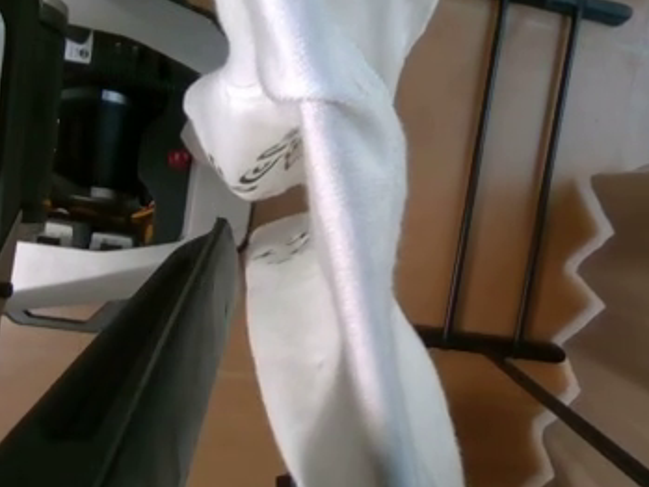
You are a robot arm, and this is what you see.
**Tell me how far into the scene the point at x=599, y=84 sits, measured from the camera. In cm, please. Tell me briefly.**
Estimated at 120.4 centimeters.

**I'd like the distance from the camera to the point at x=250, y=432. In cm, please. Tell me briefly.**
Close to 133.1 centimeters.

**Tell me: the point at x=194, y=28 or the point at x=497, y=155, which is nearer the camera? Answer in a sentence.**
That's the point at x=194, y=28.

